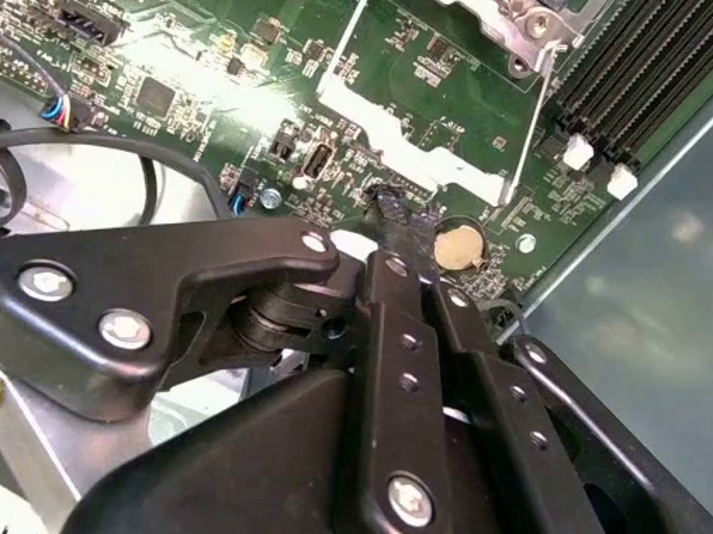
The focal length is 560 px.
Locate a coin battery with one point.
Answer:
[459,241]

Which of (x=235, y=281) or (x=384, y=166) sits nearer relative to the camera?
(x=235, y=281)

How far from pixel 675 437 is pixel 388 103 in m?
0.133

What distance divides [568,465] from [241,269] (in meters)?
0.061

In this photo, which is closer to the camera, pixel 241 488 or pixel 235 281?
pixel 241 488

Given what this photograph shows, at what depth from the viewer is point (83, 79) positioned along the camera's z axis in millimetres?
188

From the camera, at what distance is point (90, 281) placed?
0.074m

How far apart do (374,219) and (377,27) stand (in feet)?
0.219

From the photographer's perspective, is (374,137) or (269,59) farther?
(269,59)

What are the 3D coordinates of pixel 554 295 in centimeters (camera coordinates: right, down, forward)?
(7.8, 1.1, 22.2)

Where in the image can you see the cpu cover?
(394, 135)

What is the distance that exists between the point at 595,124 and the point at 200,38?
13.6 centimetres

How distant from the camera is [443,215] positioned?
21.6 centimetres

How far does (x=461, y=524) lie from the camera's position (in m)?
0.072

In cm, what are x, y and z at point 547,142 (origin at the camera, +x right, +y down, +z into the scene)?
(6.2, -4.0, 18.1)

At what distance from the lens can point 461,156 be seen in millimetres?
203

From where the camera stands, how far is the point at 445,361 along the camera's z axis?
0.360 ft

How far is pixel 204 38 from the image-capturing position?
7.12 inches

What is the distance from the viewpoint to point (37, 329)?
6.4cm
